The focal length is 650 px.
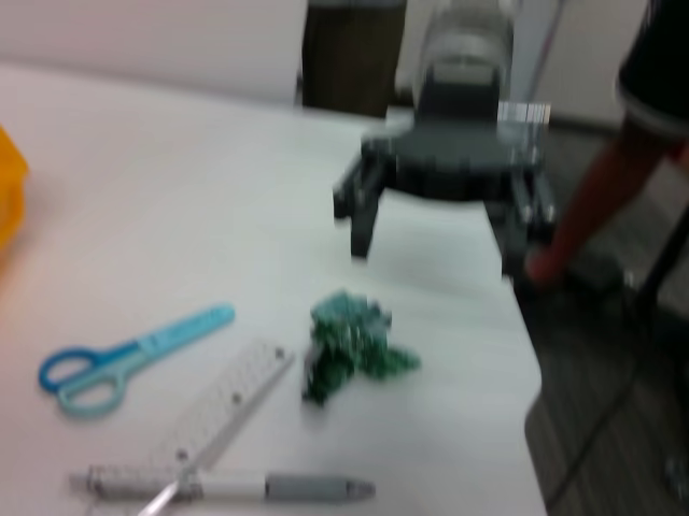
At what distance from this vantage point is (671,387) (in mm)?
1598

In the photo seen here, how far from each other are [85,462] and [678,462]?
139.3 cm

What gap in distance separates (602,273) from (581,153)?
117.5 cm

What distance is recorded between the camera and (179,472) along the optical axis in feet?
1.085

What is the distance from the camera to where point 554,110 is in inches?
118.88

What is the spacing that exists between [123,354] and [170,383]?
3.4 cm

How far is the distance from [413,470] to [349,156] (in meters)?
0.397

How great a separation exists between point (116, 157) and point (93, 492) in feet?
1.177

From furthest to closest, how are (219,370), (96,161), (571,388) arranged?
(571,388), (96,161), (219,370)

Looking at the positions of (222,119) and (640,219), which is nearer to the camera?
(222,119)

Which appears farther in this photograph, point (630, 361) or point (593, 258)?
point (593, 258)

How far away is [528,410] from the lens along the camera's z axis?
0.423m

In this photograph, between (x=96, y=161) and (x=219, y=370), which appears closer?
(x=219, y=370)

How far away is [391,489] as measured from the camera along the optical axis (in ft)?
1.156

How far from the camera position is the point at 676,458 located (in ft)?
4.600

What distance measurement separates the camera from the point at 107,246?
0.488 meters

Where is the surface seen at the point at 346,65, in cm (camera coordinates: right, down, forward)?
(1.5, -32.6, 109.4)

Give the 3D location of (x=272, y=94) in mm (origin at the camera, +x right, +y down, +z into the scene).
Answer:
(-75, -195, 767)

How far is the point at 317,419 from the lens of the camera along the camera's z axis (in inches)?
15.09

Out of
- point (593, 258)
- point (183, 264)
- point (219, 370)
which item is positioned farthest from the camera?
point (593, 258)

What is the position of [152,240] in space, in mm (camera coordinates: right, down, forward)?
(-142, -16, 504)

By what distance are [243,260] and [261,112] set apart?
299 millimetres

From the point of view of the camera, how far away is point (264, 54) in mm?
739
